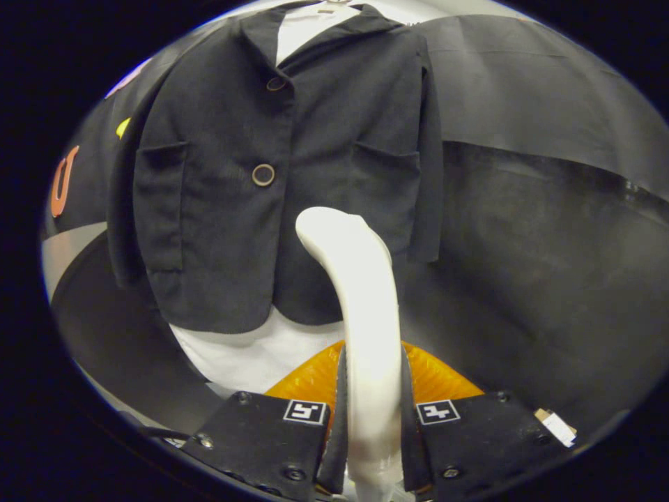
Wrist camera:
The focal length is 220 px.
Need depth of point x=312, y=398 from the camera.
Roughly 3.1 inches
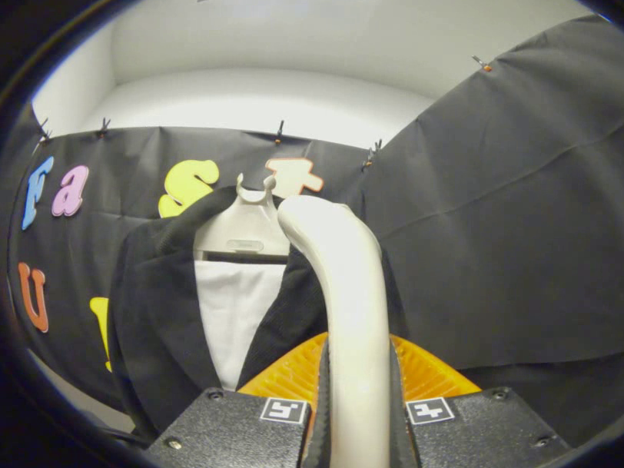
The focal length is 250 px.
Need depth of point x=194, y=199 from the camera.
Roughly 26.3 inches
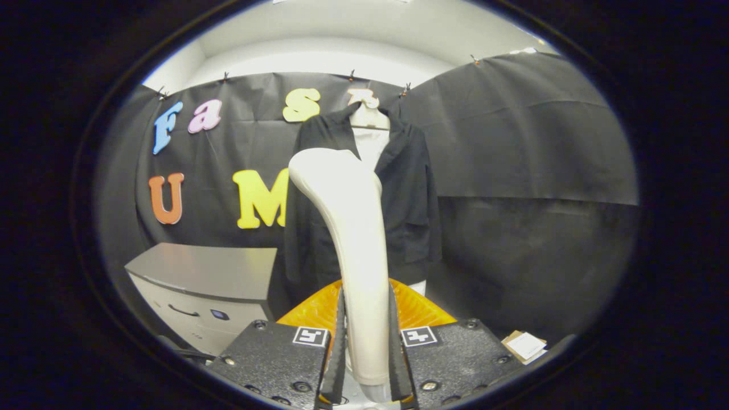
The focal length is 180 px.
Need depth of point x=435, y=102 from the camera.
Roughly 28.1 inches
